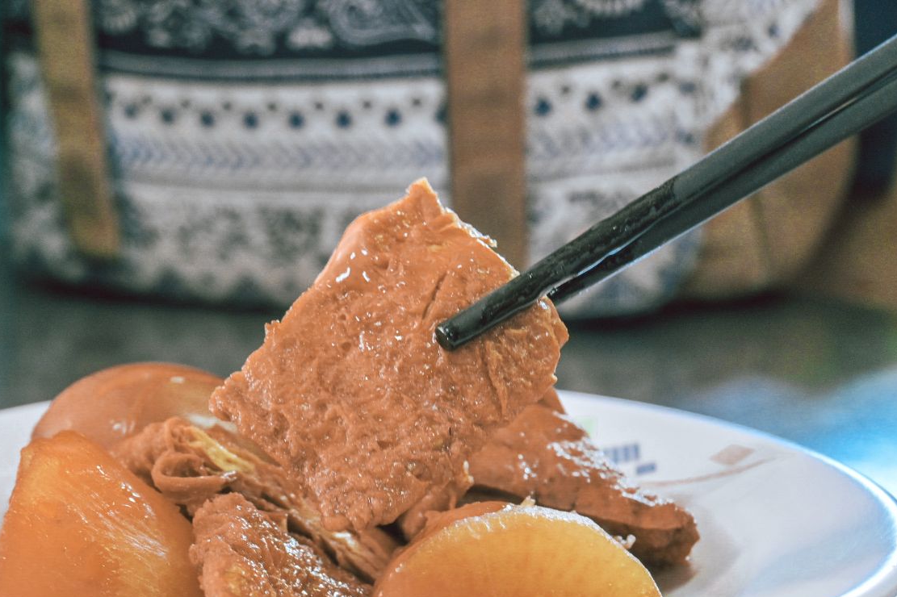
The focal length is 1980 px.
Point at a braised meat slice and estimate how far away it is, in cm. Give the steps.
Pixel: (388, 365)
Opposite edges: (295, 473), (492, 244)
Size in pixels = sqrt((492 - 295)^2 + (473 - 244)^2) = 302 px
Real size: about 5.5 cm
Distance from the camera = focal length * real size / size in pixels = 1980 * 5.5 / 302 = 36.1 cm
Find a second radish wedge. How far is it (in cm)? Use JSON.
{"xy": [523, 585], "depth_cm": 34.2}
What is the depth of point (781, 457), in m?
0.41
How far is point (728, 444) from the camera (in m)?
0.43
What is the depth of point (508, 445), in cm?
40.2
